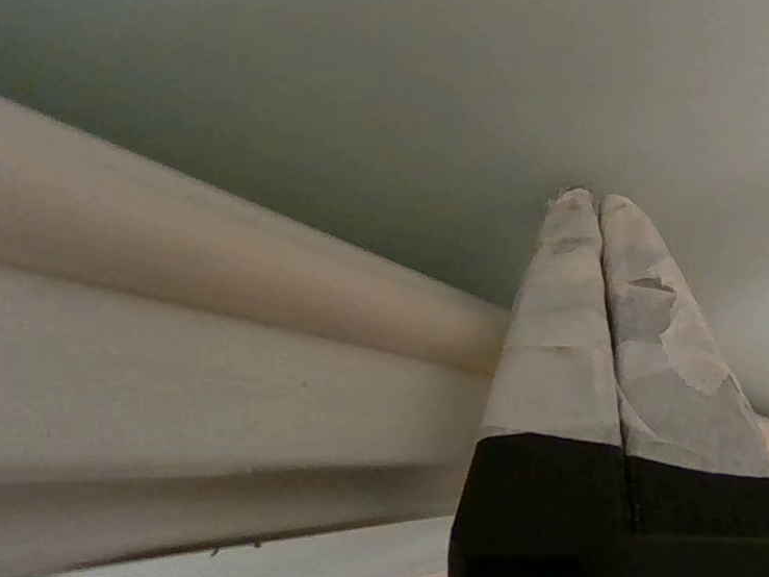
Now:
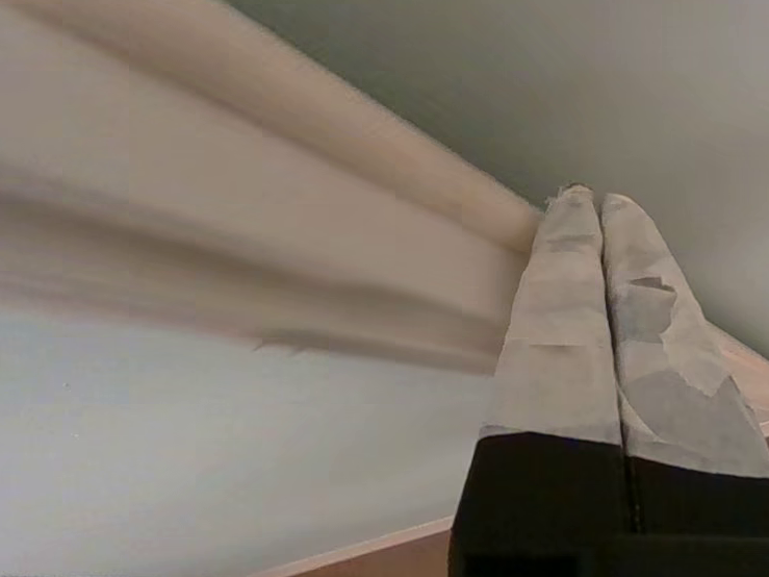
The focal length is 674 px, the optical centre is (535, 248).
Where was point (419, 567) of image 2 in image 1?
out of view
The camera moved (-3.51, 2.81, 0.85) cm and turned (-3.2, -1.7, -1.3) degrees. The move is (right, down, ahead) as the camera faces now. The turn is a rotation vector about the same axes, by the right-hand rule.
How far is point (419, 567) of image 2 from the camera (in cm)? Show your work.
In image 1: out of view, so can't triangulate
Depth by eye: about 87.2 cm
